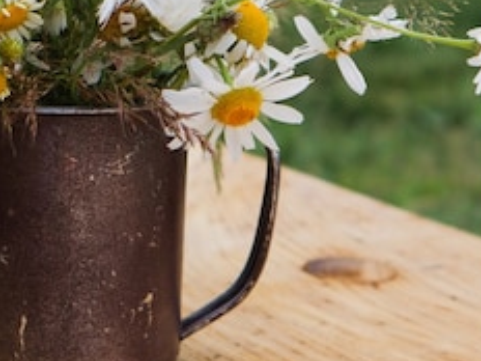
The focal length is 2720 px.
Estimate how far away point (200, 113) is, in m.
0.76
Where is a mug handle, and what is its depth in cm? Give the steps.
Position in the image: (251, 260)
Edges: (187, 337), (278, 154)
Apparent size = sqrt((278 - 187)^2 + (337 - 154)^2) = 204 px
Real size ≈ 6.3 cm
Depth = focal length * real size / apparent size = 2720 * 6.3 / 204 = 84.0 cm
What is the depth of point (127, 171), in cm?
78.8
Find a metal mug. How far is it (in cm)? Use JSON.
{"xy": [46, 258], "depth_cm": 78.7}
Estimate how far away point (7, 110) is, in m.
0.76
